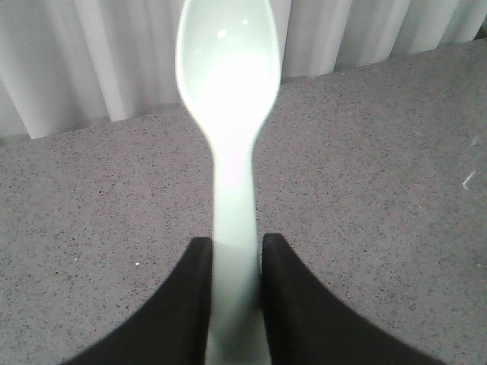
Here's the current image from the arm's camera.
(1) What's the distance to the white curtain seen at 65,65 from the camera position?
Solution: 0.58 m
